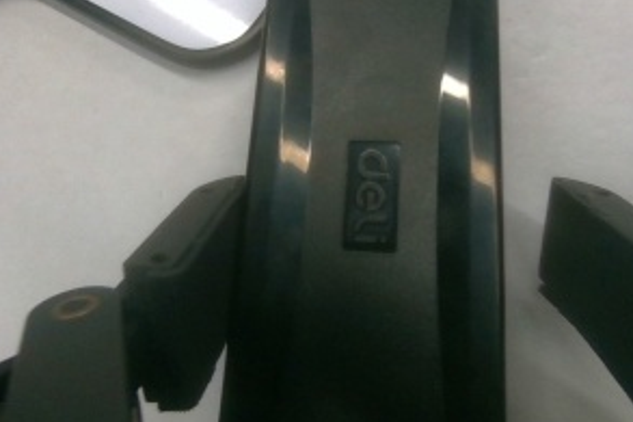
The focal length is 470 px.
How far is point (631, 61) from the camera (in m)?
0.127
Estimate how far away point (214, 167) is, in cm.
12.4
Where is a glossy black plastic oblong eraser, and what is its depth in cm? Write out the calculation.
Pixel: (366, 340)
Edges: (249, 177), (500, 177)
Apparent span = 500 - 249 = 251 px
Real span ≈ 4.8 cm
Distance from the camera = focal length · real span / apparent span = 470 · 4.8 / 251 = 9.0 cm
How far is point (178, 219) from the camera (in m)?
0.075
